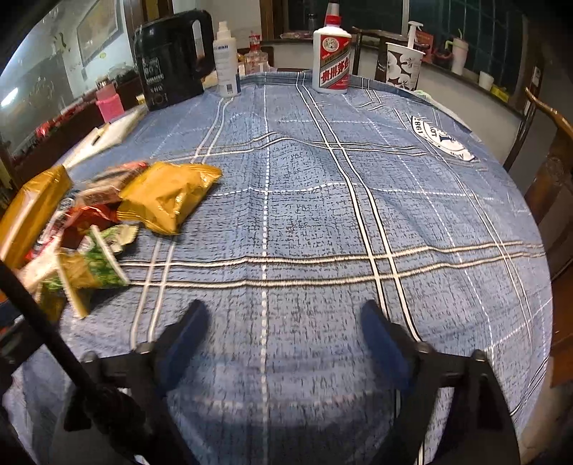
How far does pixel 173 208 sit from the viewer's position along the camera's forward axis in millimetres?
146

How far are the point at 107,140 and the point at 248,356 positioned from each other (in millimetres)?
470

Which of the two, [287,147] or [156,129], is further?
[156,129]

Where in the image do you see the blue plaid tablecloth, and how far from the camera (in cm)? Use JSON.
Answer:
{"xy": [322, 215], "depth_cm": 16.4}

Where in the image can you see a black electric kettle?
(168, 61)

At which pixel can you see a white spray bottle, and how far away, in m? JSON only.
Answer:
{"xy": [226, 61], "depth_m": 0.305}

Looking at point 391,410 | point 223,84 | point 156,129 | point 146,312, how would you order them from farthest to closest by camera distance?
point 223,84 → point 156,129 → point 146,312 → point 391,410

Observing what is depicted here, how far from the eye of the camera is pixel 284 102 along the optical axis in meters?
0.322

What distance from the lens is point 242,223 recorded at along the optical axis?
0.518 feet

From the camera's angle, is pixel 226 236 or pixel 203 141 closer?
pixel 226 236

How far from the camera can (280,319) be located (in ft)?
0.384

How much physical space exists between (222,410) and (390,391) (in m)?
0.089

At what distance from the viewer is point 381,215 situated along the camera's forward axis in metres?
0.162

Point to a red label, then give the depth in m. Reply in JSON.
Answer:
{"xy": [331, 57], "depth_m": 0.303}

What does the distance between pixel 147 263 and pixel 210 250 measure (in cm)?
5.1

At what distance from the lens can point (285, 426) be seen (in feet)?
0.265

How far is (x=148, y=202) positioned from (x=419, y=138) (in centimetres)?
34.6

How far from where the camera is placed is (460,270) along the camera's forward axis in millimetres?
129

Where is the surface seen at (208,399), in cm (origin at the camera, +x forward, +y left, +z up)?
(8.8, 3.9, -8.2)

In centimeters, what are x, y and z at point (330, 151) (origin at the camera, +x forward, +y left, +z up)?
(21.7, -4.9, 9.5)

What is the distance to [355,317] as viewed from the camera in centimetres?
11.6
